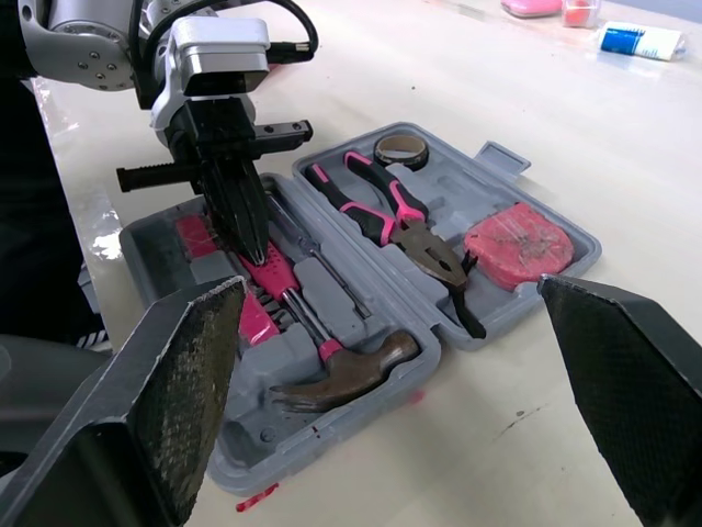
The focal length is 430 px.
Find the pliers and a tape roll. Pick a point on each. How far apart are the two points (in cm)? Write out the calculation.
Pliers: pixel (432, 255), depth: about 26.5 cm
Tape roll: pixel (408, 150), depth: about 36.0 cm
Offset across the image: about 8.9 cm
Depth offset = 36.0 - 26.5 = 9.5 cm
Straight-line distance = sqrt(offset across the image^2 + depth offset^2) = sqrt(8.9^2 + 9.5^2) = 13.0 cm
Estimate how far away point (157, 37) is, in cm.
25.5
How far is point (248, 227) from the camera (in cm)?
25.8
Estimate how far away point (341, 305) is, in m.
0.24
